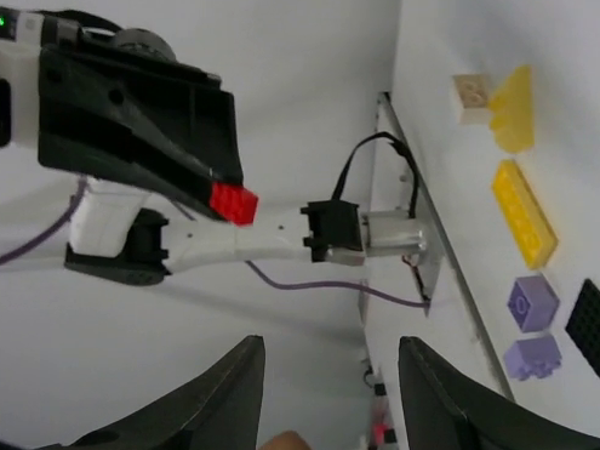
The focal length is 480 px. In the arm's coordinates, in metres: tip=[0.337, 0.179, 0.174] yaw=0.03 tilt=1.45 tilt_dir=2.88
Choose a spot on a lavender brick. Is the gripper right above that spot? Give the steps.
Lavender brick: pixel (533, 303)
Where the gripper would land: right of the image
Offset right in the image ≈ -0.153 m
Offset up in the image ≈ -0.109 m
Image right, in the arm's axes = (cos(yaw), sin(yaw)) = (cos(0.03), sin(0.03)) = (1.000, 0.030)
Image up, in the arm's axes = (-sin(yaw), cos(yaw)) = (-0.030, 1.000)
Move = offset right * image right + offset up * image up = -0.153 * (1.000, 0.030) + (-0.109) * (-0.030, 1.000) = (-0.150, -0.114) m
Goal = tip + move = (0.337, 0.179) + (-0.150, -0.114) = (0.187, 0.065) m
Distance to move = sqrt((-0.150)^2 + (-0.114)^2) = 0.188 m
Lined up (within 0.02 m)? 0.188 >= 0.02, so no
